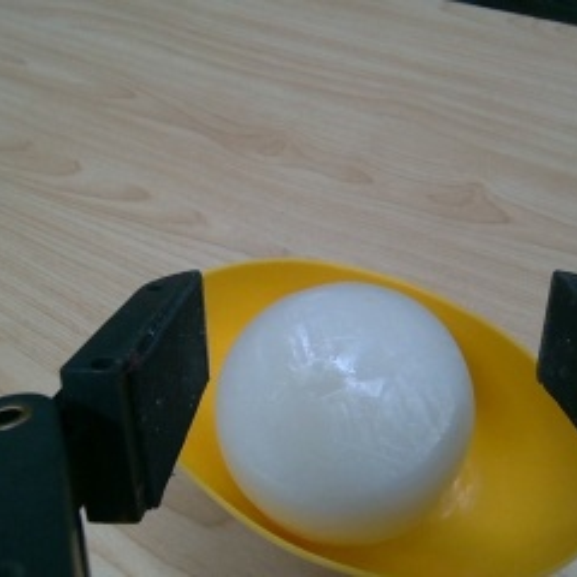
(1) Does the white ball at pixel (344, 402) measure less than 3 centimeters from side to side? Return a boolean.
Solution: False
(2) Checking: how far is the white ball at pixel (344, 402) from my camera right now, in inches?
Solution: About 4.8 inches.
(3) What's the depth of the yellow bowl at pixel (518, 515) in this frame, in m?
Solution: About 0.128 meters.
